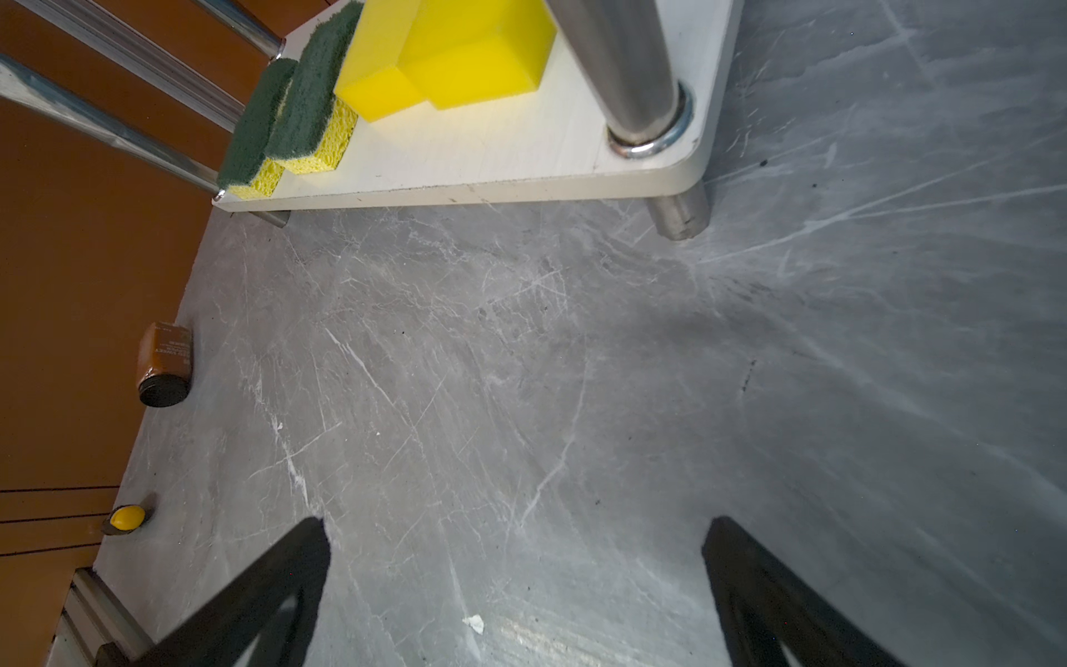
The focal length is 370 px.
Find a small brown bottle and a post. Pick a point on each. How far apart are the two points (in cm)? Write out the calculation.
Small brown bottle: at (164, 359), depth: about 46.8 cm
Post: at (613, 31), depth: about 9.8 cm
Gap in the image plane: about 48.5 cm
Depth gap = 46.8 - 9.8 = 37.0 cm
Straight-line distance = sqrt(gap in the image plane^2 + depth gap^2) = sqrt(48.5^2 + 37.0^2) = 61.0 cm
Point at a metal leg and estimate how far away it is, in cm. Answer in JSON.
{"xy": [679, 212], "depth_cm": 16.3}
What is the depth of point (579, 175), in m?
0.14
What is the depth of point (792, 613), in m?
0.07
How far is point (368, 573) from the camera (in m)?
0.23
